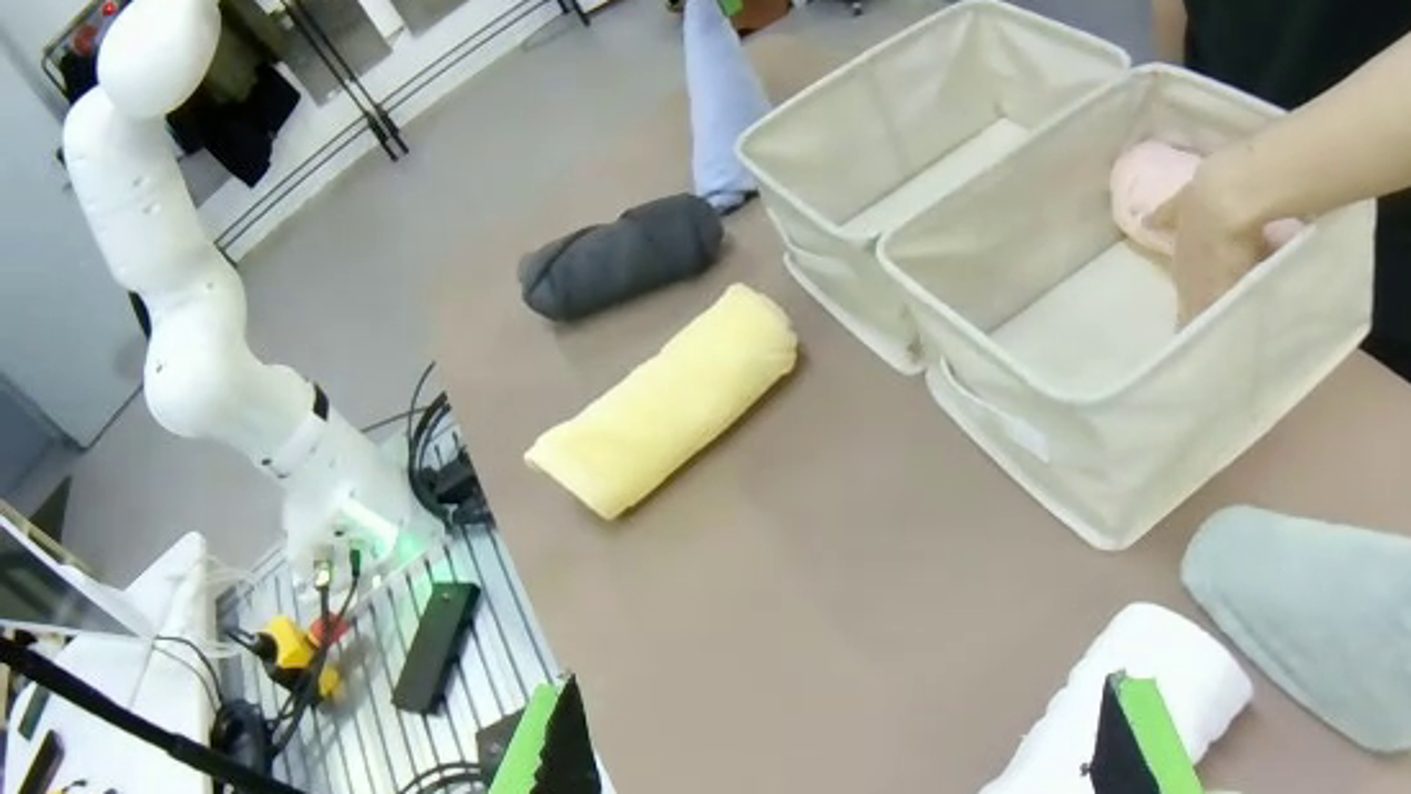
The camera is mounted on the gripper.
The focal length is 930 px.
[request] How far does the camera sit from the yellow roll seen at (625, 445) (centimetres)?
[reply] approx. 70.0cm
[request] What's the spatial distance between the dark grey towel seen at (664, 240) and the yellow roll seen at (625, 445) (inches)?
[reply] approx. 9.9in
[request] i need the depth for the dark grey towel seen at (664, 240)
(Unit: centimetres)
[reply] approx. 85.9cm
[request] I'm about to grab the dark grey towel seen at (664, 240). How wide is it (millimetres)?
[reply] approx. 76mm
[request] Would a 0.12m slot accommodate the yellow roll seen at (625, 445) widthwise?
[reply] yes
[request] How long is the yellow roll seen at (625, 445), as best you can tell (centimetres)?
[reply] approx. 21.7cm
